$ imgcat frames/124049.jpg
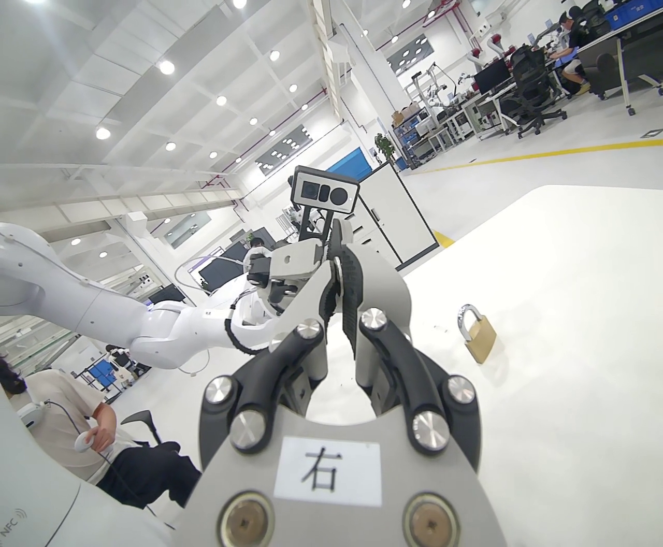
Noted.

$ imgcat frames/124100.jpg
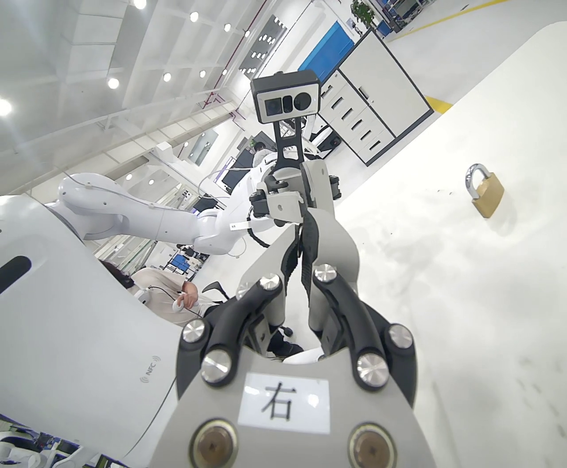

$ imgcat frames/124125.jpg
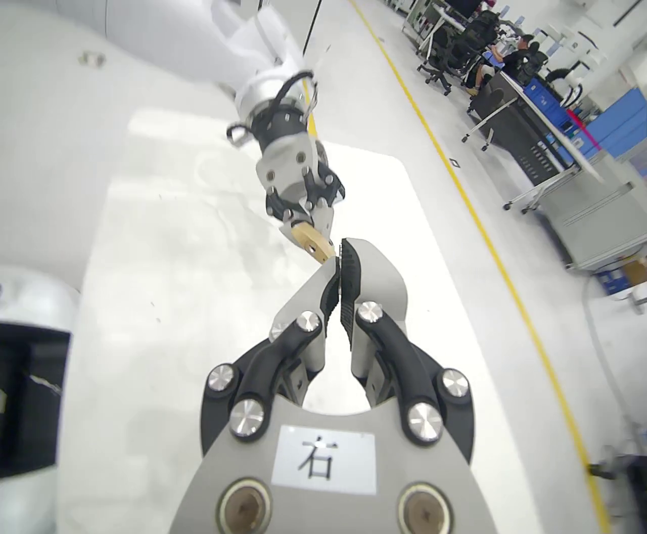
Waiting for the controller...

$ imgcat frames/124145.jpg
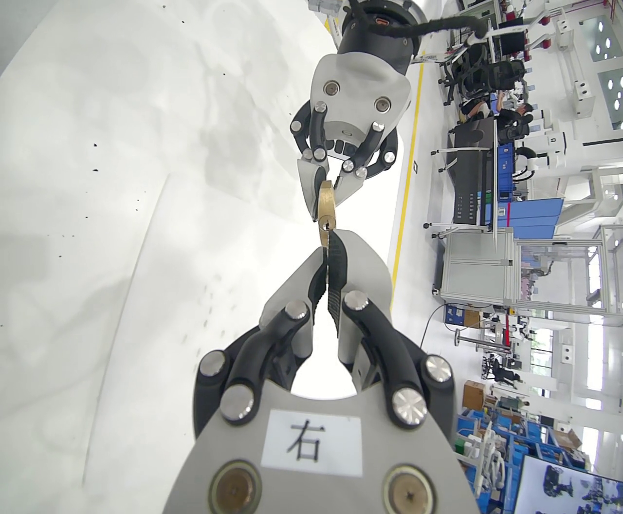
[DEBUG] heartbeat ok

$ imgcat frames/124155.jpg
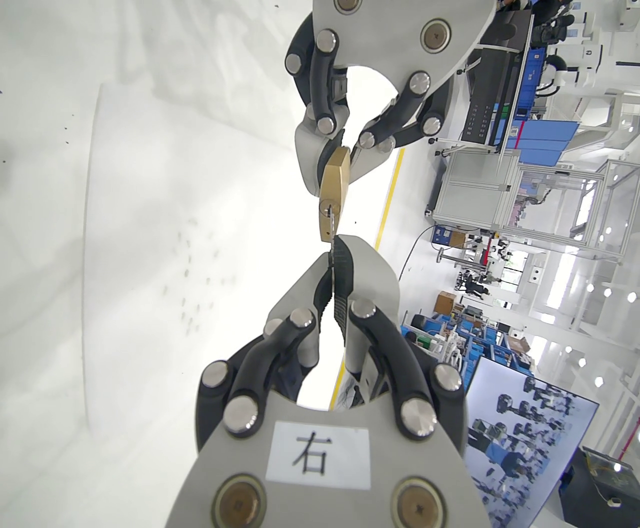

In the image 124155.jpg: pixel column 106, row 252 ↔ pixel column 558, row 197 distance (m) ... 3.9
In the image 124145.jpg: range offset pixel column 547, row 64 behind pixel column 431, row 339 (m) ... 1.4
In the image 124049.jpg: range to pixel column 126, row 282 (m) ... 5.6
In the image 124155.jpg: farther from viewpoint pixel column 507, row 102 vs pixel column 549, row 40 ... pixel column 549, row 40
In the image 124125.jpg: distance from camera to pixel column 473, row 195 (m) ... 2.3
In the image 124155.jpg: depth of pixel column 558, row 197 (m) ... 2.6
